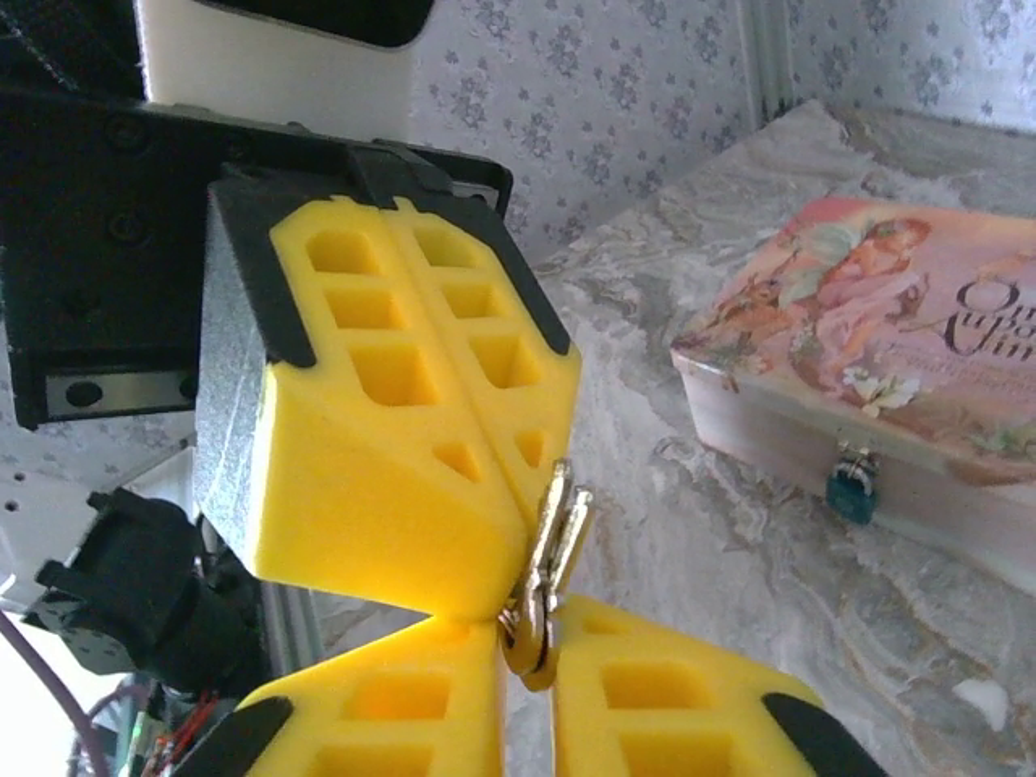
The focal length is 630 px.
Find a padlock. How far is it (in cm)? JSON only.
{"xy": [849, 484], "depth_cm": 33.0}
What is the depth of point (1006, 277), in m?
0.34
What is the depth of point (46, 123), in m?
0.09
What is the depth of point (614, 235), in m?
0.67
